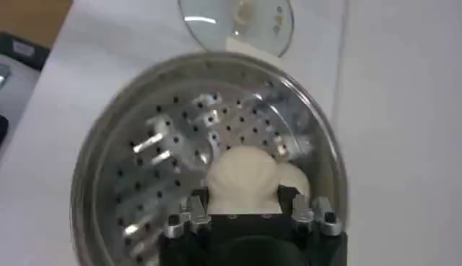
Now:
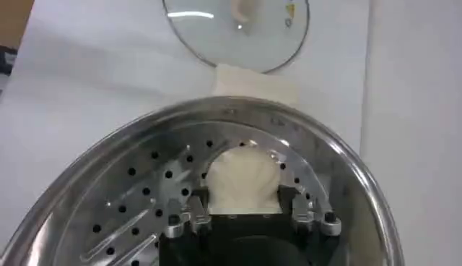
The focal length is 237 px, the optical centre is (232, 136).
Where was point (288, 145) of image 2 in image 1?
[275, 105]
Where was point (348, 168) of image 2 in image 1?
[315, 113]
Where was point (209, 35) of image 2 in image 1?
[214, 34]
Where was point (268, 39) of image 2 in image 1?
[261, 41]
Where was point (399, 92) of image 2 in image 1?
[366, 91]
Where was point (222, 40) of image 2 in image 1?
[225, 38]
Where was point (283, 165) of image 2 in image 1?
[271, 120]
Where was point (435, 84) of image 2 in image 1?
[395, 88]
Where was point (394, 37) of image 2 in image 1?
[362, 48]
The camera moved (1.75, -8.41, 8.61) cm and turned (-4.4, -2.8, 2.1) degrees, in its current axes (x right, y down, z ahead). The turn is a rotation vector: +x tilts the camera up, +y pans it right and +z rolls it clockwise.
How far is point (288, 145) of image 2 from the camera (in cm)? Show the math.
Same point in image 1: (275, 105)
Lens distortion: small
Without the rotation = (275, 105) rotated by (4.4, 2.8, -2.1) degrees = (286, 84)
Parallax in y = 84 - 145 = -61 px
Pixels from centre = 84 - 136 = -52 px
Depth = (focal length * move down - pixels from centre * move ahead) / parallax = (237 * (-8.41) - (-52) * 8.61) / (-61) = (-1993.17 - (-447.72)) / (-61) = -1545.45 / (-61) = 25.3 cm
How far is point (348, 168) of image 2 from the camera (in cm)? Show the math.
Same point in image 1: (315, 113)
Lens distortion: small
Without the rotation = (315, 113) rotated by (4.4, 2.8, -2.1) degrees = (328, 90)
Parallax in y = 90 - 168 = -78 px
Pixels from centre = 90 - 136 = -46 px
Depth = (focal length * move down - pixels from centre * move ahead) / parallax = (237 * (-8.41) - (-46) * 8.61) / (-78) = (-1993.17 - (-396.06)) / (-78) = -1597.11 / (-78) = 20.5 cm
